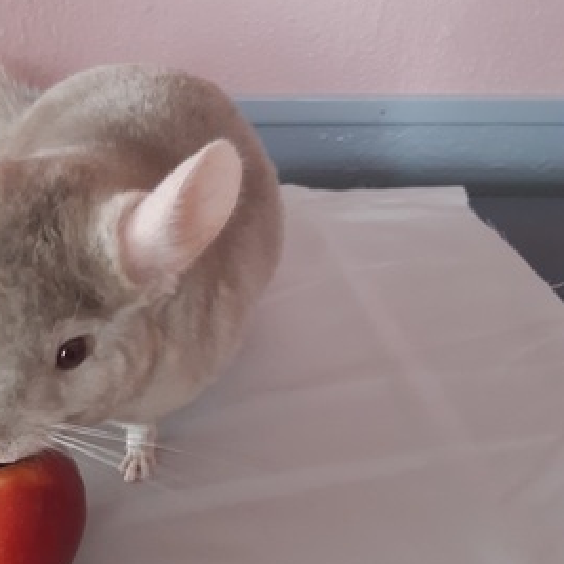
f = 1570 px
The beige chinchilla at <89, 251> has a depth from the camera of 60 centimeters.
